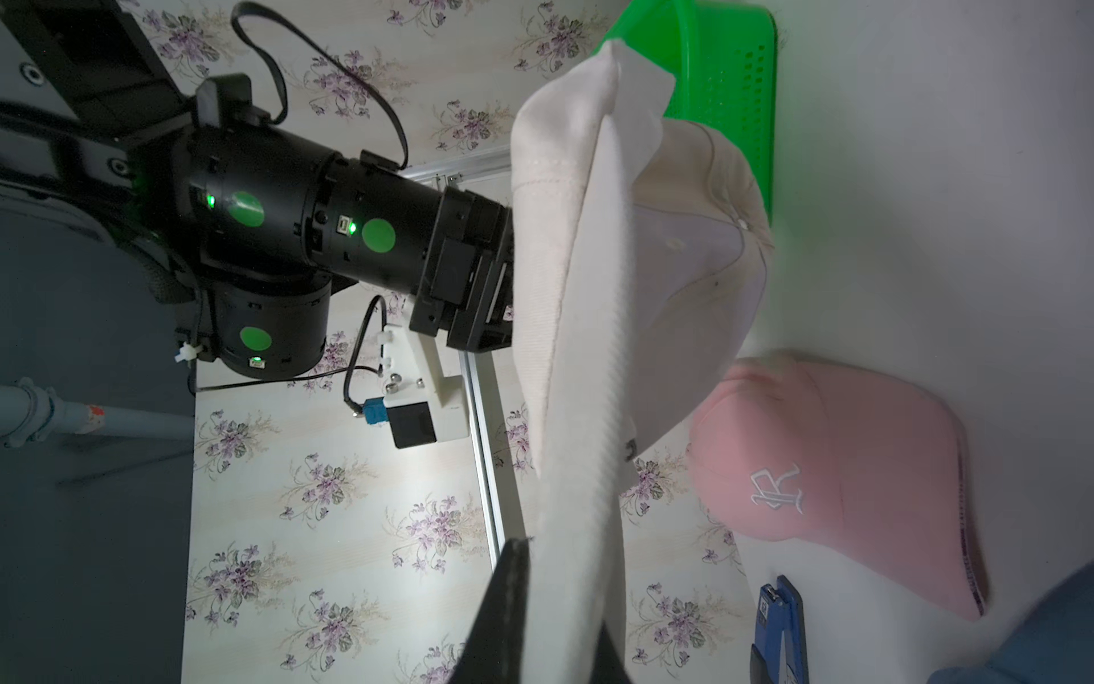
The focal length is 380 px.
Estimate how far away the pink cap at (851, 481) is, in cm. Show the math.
True size ≈ 14.5 cm
Edges: (827, 545), (890, 378)
Size in the image = √((890 - 827)² + (545 - 378)²) = 178 px
Distance from the camera = focal length · true size / size in the image = 380 · 14.5 / 178 = 31.0 cm
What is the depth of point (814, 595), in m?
0.433
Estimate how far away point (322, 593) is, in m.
0.664
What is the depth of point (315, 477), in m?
0.720
